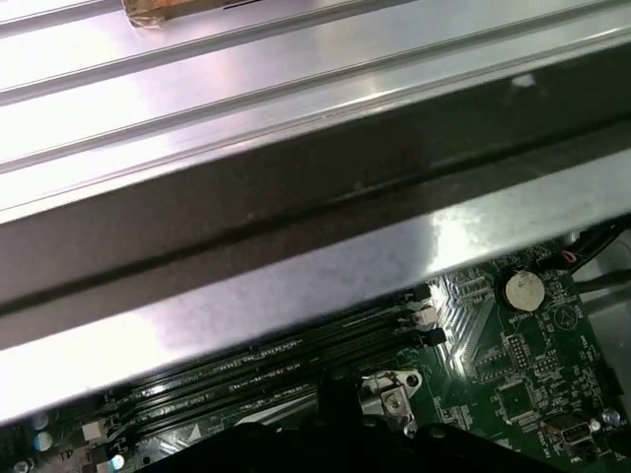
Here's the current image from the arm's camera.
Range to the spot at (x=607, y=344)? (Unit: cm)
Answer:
About 20.8 cm from the camera.
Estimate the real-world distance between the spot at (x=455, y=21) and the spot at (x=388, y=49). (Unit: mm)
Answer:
Roughly 46 mm.
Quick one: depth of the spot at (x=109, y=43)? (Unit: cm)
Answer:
21.7 cm from the camera.
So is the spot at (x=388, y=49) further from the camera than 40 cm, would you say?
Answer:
nope
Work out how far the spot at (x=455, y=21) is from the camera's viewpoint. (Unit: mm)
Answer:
Approximately 233 mm.
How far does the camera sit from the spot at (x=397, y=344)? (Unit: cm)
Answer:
The camera is 18.4 cm from the spot at (x=397, y=344).
